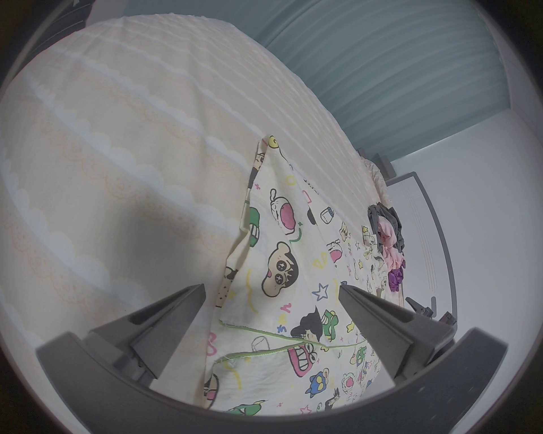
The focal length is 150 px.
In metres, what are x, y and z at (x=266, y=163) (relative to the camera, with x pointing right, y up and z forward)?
(-0.005, 0.066, 0.177)

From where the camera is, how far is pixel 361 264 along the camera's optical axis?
30.1 centimetres

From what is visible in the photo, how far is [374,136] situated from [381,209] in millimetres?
1132

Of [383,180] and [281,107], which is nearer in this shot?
[281,107]

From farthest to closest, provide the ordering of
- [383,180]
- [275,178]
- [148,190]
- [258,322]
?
[383,180], [275,178], [258,322], [148,190]

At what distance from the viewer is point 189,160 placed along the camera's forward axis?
11.7 centimetres

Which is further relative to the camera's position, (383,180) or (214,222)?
(383,180)

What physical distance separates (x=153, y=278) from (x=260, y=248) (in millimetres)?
89

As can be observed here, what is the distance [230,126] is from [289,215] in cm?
13.5

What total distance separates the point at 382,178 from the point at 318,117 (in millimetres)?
980

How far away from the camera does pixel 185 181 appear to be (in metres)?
0.110

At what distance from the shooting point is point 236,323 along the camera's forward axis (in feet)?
0.317

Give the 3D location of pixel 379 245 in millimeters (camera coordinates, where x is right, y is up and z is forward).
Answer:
(459, -120, 525)

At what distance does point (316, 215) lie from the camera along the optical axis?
22.6 centimetres

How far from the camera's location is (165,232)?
0.090 meters

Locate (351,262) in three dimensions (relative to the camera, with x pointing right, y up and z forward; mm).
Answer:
(161, -92, 263)

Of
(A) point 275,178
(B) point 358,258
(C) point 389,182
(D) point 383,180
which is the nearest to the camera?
(A) point 275,178

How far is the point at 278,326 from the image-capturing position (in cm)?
11.8

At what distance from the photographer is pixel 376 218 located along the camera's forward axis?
0.532 m

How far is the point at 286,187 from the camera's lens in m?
0.182

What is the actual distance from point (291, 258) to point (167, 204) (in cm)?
12.7

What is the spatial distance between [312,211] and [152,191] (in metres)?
0.204

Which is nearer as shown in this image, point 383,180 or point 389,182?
point 383,180
